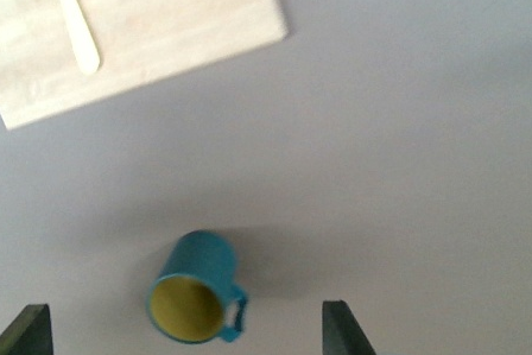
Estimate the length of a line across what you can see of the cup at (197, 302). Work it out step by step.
True size ≈ 11.8 cm
Edge pixels: (197, 230), (197, 342)
Size in the image = 342 − 230 = 112 px
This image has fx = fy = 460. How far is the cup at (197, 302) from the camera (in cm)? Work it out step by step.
Depth = focal length × true size ÷ size in the image = 460 × 11.8 ÷ 112 = 48.5 cm
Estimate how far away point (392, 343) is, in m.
0.533
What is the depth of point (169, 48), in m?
0.459
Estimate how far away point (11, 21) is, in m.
0.475
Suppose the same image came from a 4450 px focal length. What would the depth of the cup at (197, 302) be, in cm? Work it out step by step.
Depth = focal length × true size ÷ size in the image = 4450 × 11.8 ÷ 112 = 468.8 cm
